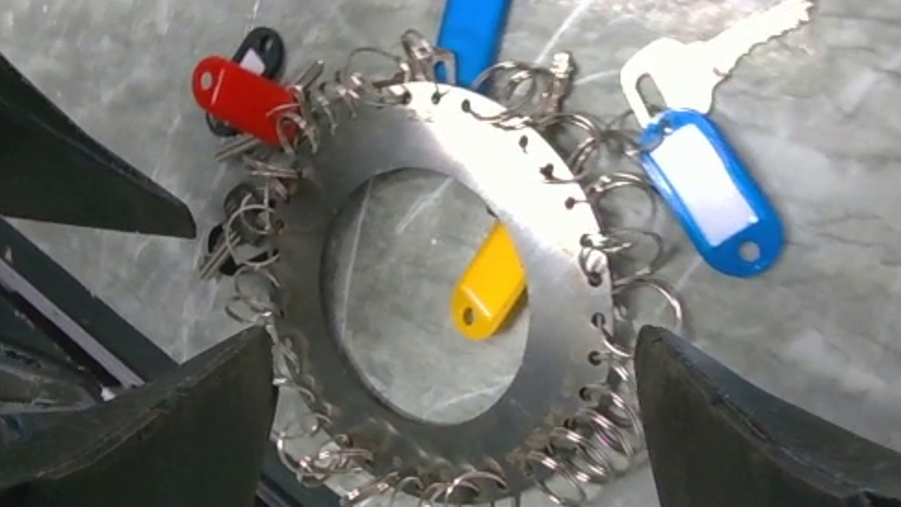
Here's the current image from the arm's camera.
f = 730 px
Which side of the frame, left or right, would you cut away to lose the grey metal disc while keeping the silver key at pixel 684,71?
Answer:
left
Packing a shelf left to right in the order shown in the photo, does the silver key at pixel 684,71 go in after or before the grey metal disc?
Answer:
after
To move the red key at pixel 251,103 closer to the middle of the picture, which way would it have to go, right or left?
Answer:
right
The blue tag at pixel 731,220 lands on which side, left or right, if the image is flipped top-to-bottom?
Answer:
right
If this photo were rotated 180 degrees, which side of the red key at pixel 251,103 would the yellow key at pixel 491,288 be on: left or right?
Answer:
left
